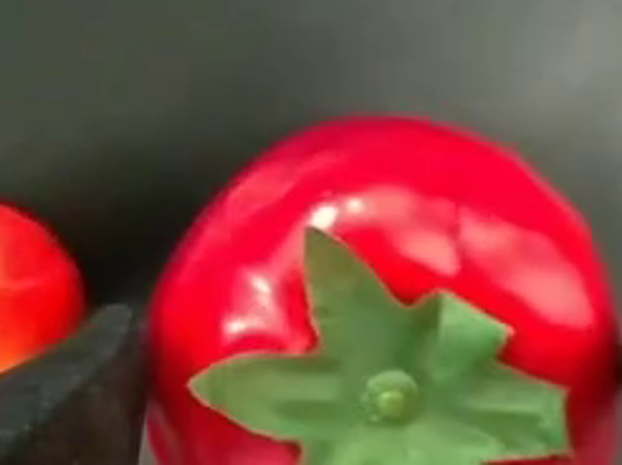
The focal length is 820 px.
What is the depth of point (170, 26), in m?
0.150
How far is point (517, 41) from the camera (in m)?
0.155
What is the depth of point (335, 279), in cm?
9.4
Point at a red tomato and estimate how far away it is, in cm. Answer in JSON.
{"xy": [383, 357], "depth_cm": 9.4}
